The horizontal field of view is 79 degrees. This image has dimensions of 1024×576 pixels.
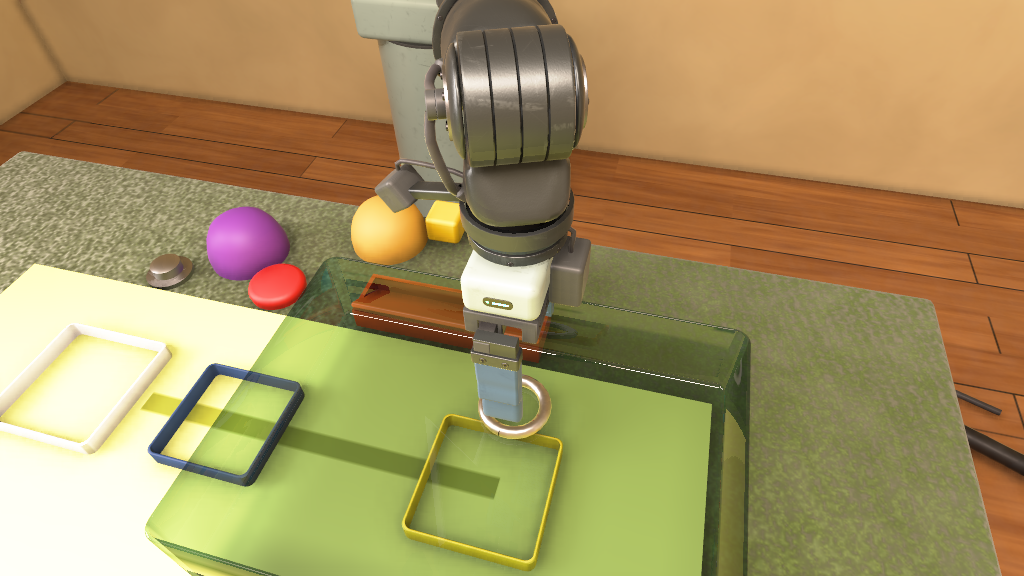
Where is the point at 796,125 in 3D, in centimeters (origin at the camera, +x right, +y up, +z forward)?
(92.8, 53.0, 201.2)

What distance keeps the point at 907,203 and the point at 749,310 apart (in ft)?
5.569

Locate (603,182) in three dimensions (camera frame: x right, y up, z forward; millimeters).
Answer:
(321, 370, 2160)

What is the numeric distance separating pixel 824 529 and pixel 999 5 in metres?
1.764

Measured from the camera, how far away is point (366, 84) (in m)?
2.346

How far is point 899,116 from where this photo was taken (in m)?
1.904

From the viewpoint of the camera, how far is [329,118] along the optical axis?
2.491m

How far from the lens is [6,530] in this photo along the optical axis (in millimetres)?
557

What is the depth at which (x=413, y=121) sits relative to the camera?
1.339 metres

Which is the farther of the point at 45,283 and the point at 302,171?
the point at 302,171

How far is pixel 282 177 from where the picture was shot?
222.9cm

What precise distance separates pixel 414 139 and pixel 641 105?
102.8 cm

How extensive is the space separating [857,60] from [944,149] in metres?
0.431

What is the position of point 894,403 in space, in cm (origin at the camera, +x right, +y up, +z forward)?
(39.5, -11.9, 63.6)

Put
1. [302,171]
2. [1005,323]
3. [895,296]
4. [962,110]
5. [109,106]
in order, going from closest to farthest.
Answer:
[895,296], [1005,323], [962,110], [302,171], [109,106]

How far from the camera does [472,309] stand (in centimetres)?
38.5

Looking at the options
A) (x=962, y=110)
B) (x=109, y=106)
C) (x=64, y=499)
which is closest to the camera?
(x=64, y=499)

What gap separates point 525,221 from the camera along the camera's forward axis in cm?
34.6

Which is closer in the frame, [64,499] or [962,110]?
[64,499]

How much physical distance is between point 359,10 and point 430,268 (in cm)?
67.2

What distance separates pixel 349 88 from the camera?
2380 mm

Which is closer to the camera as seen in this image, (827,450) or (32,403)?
(827,450)

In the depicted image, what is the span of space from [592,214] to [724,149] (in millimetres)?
537
